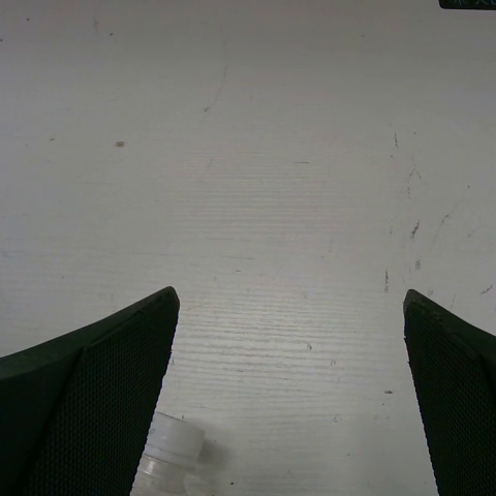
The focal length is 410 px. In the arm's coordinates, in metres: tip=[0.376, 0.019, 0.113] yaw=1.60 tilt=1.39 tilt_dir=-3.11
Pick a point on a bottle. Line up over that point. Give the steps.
Bottle: at (174, 444)
Spot straight below the gripper: (297, 364)
Gap right in the image: about -0.052 m
Gap up in the image: about -0.046 m
Image right, in the arm's axes = (cos(yaw), sin(yaw)) = (cos(1.60), sin(1.60)) = (-0.029, 1.000)
Image up, in the arm's axes = (-sin(yaw), cos(yaw)) = (-1.000, -0.029)
Move = gap right * image right + gap up * image up = -0.052 * (-0.029, 1.000) + (-0.046) * (-1.000, -0.029) = (0.048, -0.051) m
Target = tip + move = (0.376, 0.019) + (0.048, -0.051) = (0.424, -0.032) m
Distance to move = sqrt(0.048^2 + (-0.051)^2) = 0.070 m
Lined up before moving (within 0.02 m)? 0.070 >= 0.02, so no
